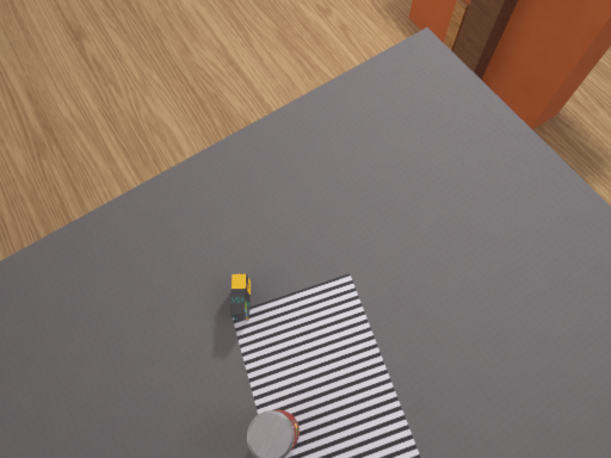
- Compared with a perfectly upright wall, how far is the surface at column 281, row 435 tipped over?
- 90°
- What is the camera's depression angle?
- 68°
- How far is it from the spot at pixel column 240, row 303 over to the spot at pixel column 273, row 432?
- 8.7 inches
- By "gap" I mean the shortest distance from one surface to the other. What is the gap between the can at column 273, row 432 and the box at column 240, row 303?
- 6.2 inches
